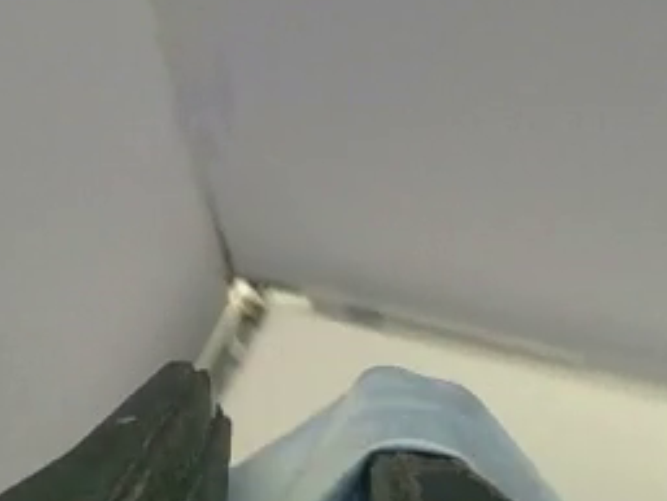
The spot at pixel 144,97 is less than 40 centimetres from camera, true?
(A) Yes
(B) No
(B) No
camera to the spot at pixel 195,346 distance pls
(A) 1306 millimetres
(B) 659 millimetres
(B) 659 millimetres
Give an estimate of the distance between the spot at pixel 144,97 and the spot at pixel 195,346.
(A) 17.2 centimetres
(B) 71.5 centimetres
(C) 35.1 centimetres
(A) 17.2 centimetres
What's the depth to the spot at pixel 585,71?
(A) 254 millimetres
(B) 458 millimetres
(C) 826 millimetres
(B) 458 millimetres
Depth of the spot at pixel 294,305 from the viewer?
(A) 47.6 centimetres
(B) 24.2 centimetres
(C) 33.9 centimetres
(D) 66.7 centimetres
(D) 66.7 centimetres
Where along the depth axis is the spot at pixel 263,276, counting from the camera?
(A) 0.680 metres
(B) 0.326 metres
(A) 0.680 metres
